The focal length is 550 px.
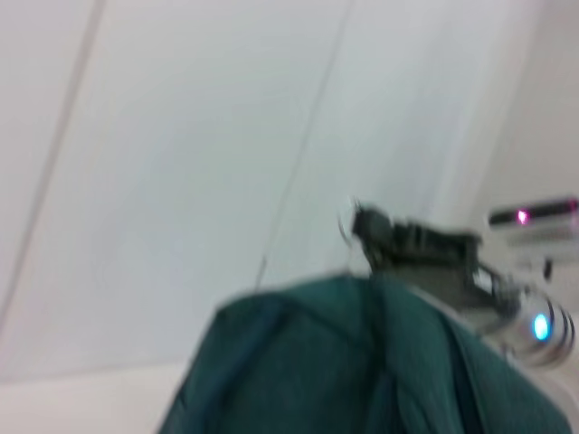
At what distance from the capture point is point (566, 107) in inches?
59.63

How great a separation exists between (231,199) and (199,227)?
0.06m

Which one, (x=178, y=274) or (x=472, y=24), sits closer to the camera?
(x=178, y=274)

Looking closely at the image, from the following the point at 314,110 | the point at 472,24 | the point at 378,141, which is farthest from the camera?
the point at 472,24

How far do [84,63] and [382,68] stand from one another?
20.91 inches

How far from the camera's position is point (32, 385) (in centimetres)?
50.3

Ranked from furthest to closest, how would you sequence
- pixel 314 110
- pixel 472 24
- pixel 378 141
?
pixel 472 24
pixel 378 141
pixel 314 110

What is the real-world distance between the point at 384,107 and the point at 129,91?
0.52 m

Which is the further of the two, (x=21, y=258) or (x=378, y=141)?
(x=378, y=141)

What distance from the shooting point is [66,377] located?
0.54m

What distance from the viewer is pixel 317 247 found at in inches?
34.90

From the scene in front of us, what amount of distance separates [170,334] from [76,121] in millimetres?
291

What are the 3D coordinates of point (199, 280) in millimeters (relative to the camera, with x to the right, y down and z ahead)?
(-102, 74, 665)

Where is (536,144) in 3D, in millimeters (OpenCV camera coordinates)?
(693, -207, 1529)

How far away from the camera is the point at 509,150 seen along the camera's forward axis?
60.91 inches

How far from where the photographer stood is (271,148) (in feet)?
2.28

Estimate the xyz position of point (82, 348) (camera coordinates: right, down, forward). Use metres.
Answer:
(-0.198, 0.127, 0.548)

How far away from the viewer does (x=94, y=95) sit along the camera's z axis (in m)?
0.47

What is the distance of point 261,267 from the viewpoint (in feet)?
2.52

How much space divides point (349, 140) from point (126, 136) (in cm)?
43.1

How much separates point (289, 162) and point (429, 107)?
1.488 feet

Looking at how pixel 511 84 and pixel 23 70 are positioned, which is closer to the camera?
pixel 23 70

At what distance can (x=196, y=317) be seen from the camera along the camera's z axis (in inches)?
26.93
